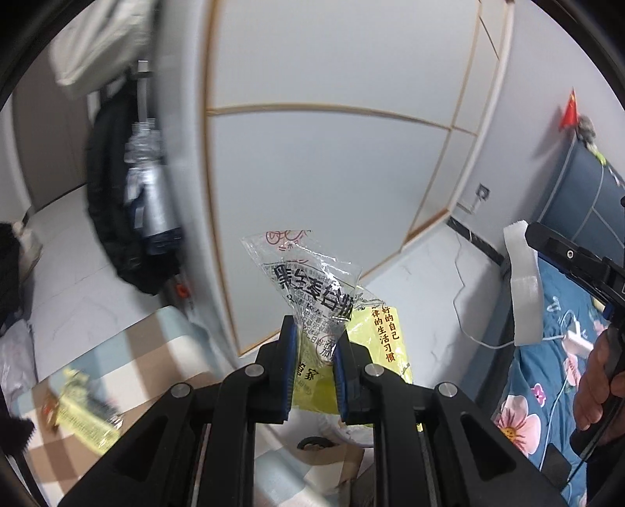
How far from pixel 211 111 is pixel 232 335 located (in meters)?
0.44

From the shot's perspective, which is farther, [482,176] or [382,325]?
[482,176]

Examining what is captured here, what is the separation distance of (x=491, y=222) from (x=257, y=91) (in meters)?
1.56

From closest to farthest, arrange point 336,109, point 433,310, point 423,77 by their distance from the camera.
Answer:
1. point 336,109
2. point 423,77
3. point 433,310

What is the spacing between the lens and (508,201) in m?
1.06

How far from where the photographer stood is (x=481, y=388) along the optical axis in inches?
18.04

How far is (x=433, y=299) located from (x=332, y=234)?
2.293ft

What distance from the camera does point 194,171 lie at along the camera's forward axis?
8.87 inches

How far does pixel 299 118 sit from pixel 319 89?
5.2 cm

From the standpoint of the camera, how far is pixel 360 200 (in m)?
0.51

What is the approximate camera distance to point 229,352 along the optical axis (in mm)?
560

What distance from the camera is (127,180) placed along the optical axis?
10.94 inches

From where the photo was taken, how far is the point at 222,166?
0.25 metres

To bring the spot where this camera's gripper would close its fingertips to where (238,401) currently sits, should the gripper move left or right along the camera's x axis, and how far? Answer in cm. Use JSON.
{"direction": "left", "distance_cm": 2.1}

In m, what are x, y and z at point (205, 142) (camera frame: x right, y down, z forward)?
(-0.113, -0.131, 0.214)

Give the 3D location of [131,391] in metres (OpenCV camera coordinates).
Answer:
(-0.233, 0.162, 0.213)

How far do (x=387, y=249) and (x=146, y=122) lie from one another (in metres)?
0.83

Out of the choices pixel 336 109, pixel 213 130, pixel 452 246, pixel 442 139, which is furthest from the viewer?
pixel 452 246

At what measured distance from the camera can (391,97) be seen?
34.9 cm

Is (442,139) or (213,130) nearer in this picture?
(213,130)

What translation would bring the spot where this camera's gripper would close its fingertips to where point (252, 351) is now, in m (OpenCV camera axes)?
(-0.157, 0.194, 0.470)

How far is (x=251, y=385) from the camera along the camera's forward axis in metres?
0.07

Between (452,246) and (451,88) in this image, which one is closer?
(451,88)

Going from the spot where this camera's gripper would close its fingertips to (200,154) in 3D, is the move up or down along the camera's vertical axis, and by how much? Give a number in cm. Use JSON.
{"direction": "up", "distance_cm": 15.4}

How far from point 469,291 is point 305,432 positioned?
1008 millimetres

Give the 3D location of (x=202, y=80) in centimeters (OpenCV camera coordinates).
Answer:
(-10.6, -17.8, 16.2)

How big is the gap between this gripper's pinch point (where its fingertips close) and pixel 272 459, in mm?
199
